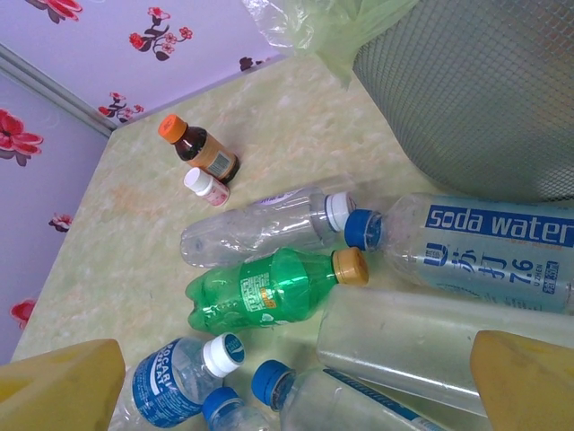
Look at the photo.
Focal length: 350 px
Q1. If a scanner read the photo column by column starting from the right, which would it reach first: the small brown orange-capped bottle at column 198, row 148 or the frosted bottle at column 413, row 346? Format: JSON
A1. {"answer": "the frosted bottle"}

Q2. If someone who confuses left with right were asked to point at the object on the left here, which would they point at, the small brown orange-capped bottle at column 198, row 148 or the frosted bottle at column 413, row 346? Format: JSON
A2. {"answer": "the frosted bottle"}

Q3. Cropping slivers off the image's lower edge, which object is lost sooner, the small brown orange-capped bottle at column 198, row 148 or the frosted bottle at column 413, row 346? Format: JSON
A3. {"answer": "the frosted bottle"}

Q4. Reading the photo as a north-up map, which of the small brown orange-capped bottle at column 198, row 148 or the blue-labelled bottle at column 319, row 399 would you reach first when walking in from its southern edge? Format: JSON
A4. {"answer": "the blue-labelled bottle"}

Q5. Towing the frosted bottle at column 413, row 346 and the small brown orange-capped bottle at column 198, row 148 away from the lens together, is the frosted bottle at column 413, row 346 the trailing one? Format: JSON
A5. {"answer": "yes"}

